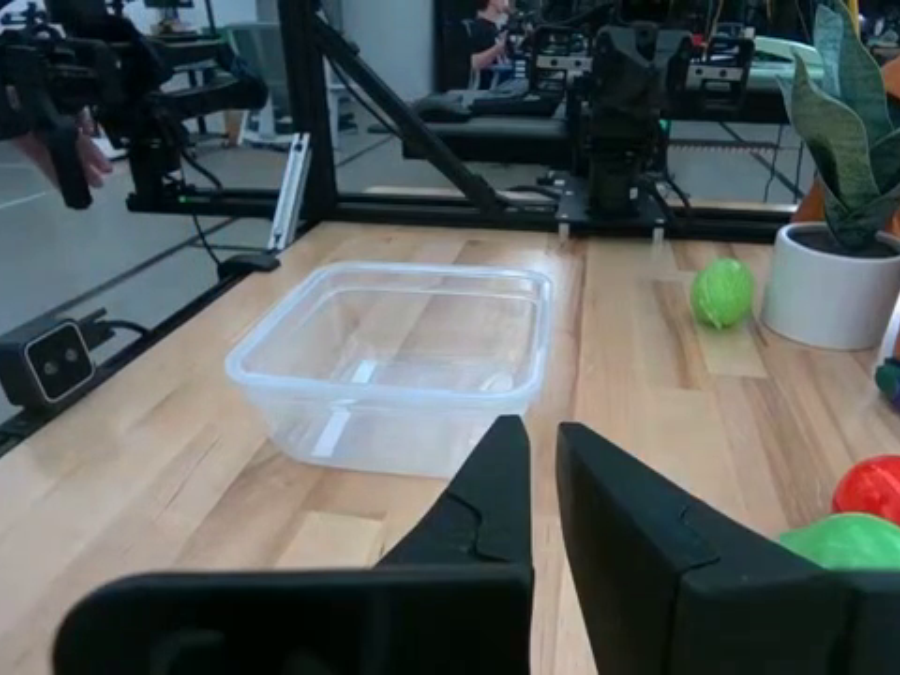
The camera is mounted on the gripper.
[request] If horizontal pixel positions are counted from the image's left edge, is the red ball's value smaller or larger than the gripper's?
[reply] larger
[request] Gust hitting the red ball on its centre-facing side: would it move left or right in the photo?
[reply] right
